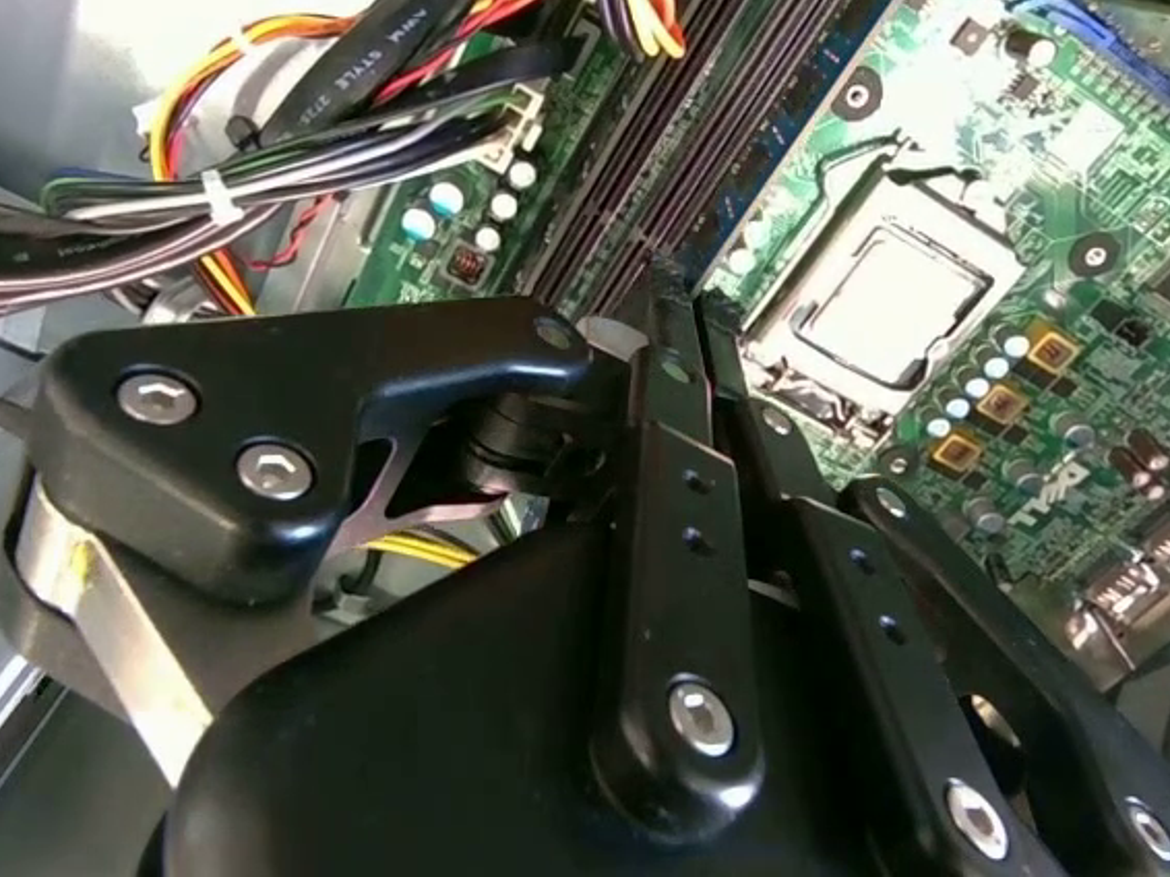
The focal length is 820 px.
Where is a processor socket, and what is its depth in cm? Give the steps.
Location: (902, 271)
Endpoints: (817, 383), (956, 208)
Size in pixels = sqrt((956 - 817)**2 + (383 - 208)**2) = 223 px
Actual size ~ 5.4 cm
Distance = focal length * actual size / size in pixels = 820 * 5.4 / 223 = 19.9 cm
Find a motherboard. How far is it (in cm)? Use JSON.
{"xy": [968, 174], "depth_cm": 18.9}
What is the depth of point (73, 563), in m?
0.071
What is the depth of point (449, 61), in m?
0.138
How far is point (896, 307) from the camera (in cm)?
20.3
